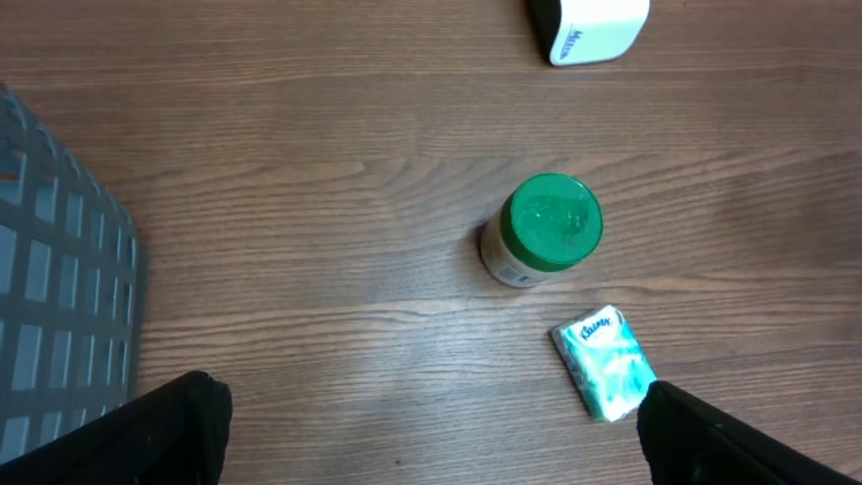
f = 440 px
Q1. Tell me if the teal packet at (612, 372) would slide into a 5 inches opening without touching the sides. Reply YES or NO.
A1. YES.

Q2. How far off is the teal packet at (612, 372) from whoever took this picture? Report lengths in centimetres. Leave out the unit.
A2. 32.3

